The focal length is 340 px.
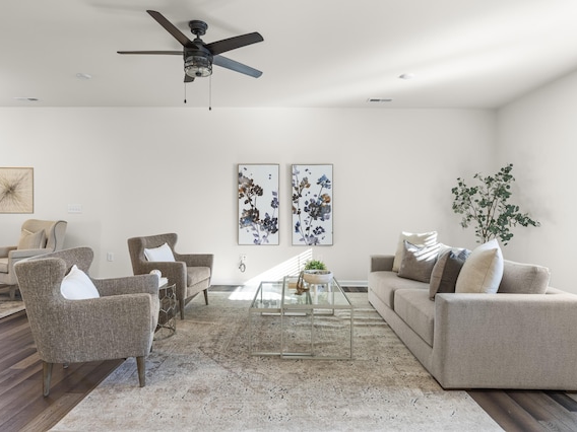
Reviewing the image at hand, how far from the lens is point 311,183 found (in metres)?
5.00

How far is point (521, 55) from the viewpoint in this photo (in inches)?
129

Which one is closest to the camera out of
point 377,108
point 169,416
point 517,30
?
point 169,416

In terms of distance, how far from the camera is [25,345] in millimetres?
2810

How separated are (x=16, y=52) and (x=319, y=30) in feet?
9.51

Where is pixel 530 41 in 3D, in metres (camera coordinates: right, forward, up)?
(2.12, 2.97, 1.53)

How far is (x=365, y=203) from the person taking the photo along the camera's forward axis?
5054mm

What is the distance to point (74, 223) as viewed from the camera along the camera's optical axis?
5.04 meters

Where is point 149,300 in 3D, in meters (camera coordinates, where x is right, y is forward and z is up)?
(-0.84, 2.06, -0.52)

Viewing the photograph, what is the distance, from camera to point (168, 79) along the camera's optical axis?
392 centimetres

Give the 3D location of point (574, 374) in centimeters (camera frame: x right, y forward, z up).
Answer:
(170, 202, -94)

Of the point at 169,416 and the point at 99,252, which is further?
the point at 99,252

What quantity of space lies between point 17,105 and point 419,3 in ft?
18.2

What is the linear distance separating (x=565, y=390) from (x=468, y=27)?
2.69 meters

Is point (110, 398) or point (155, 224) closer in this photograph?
point (110, 398)

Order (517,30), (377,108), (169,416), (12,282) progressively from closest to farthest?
(169,416)
(517,30)
(12,282)
(377,108)

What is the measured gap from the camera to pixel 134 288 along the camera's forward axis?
2477 mm

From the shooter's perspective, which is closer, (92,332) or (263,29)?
(92,332)

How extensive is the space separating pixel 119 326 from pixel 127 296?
174 mm

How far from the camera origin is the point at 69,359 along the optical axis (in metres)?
1.99

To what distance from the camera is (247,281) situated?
503 cm

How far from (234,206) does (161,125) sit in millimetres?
1632

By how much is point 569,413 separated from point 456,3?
2.68 metres
